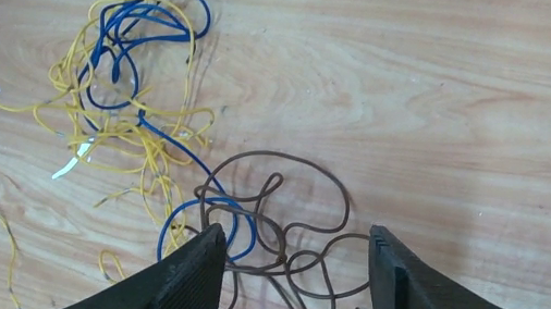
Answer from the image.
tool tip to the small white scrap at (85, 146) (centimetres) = 17.3
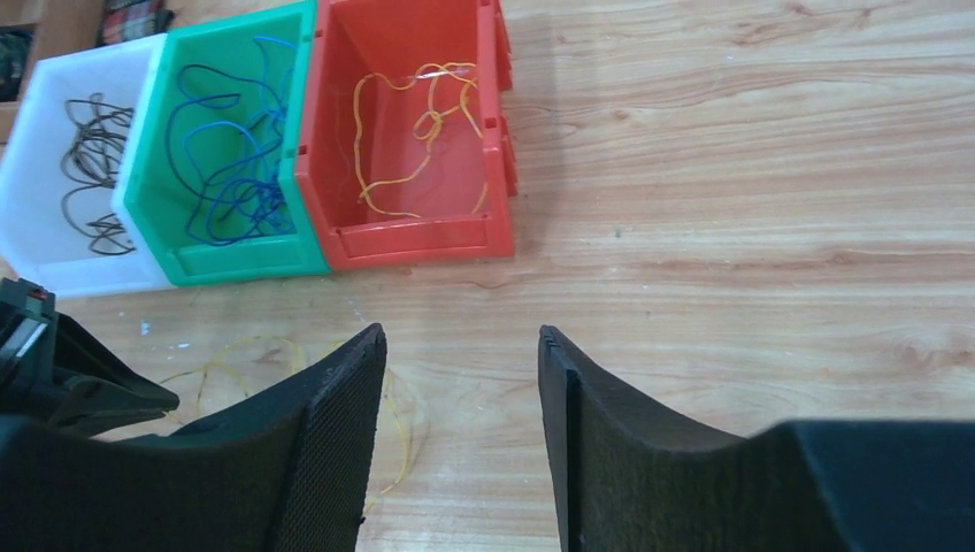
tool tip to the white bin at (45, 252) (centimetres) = 38.5
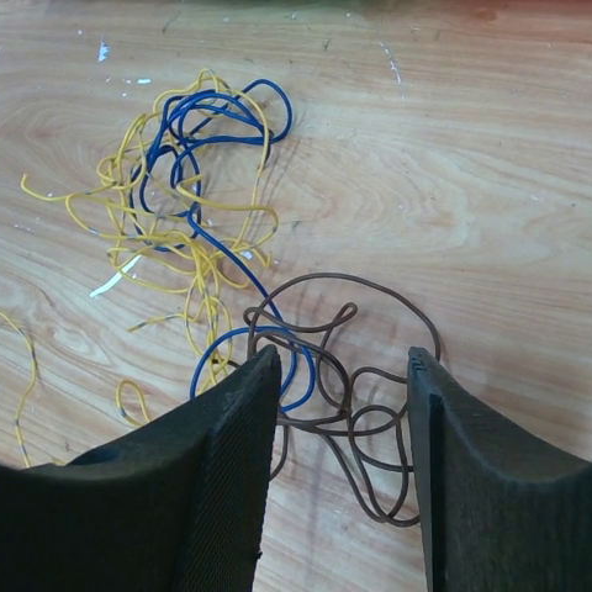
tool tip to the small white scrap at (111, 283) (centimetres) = 15.7
